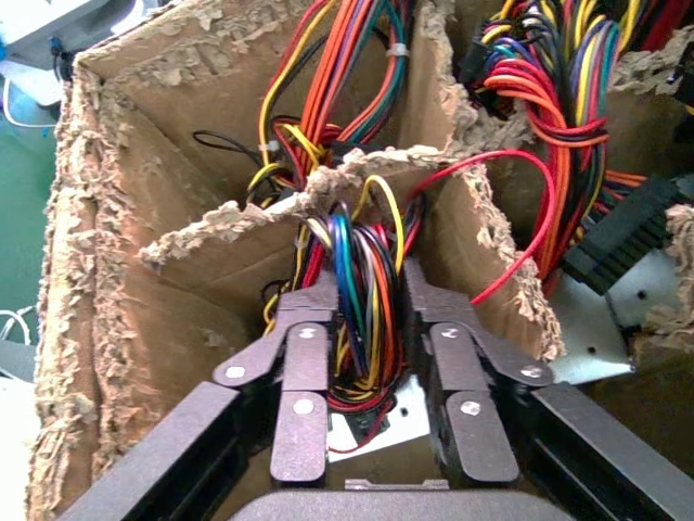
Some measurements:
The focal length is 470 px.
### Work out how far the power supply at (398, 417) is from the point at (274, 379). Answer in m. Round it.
0.12 m

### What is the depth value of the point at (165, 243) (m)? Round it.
0.16 m

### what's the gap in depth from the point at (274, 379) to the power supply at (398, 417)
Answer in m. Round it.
0.11 m

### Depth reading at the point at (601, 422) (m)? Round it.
0.08 m

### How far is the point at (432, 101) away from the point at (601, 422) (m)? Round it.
0.12 m

